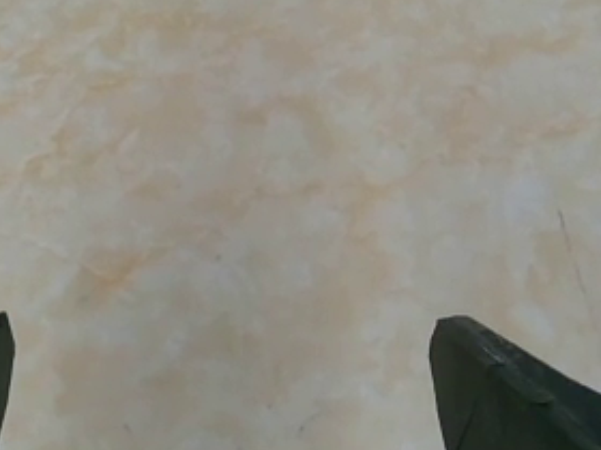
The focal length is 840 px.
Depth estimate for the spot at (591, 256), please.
Looks like 0.455m.

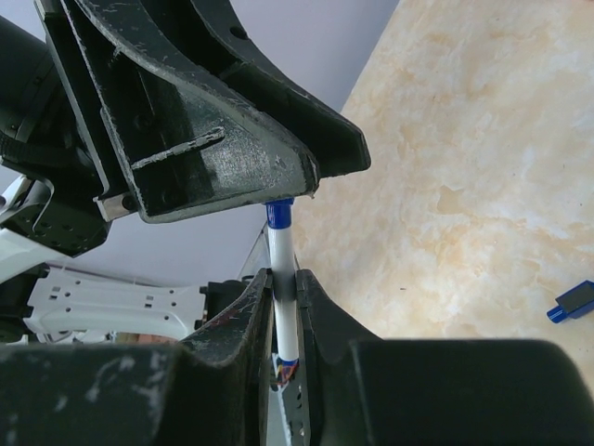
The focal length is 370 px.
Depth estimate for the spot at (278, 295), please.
Looks like 0.147m.

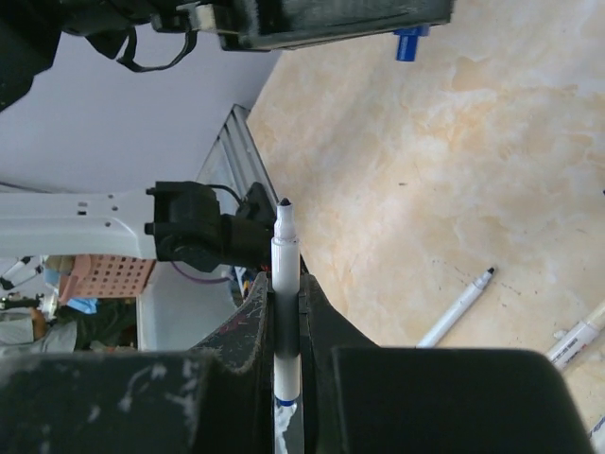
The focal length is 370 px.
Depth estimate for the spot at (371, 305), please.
Looks like 0.331m.

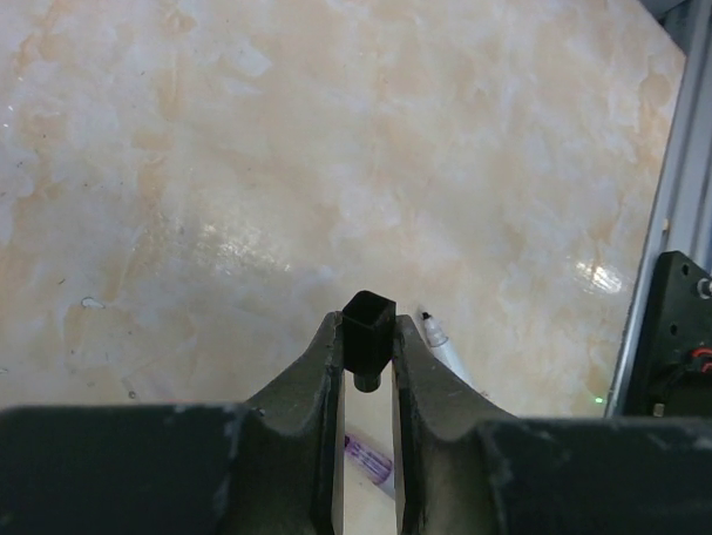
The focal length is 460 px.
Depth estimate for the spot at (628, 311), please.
Looks like 0.263m.

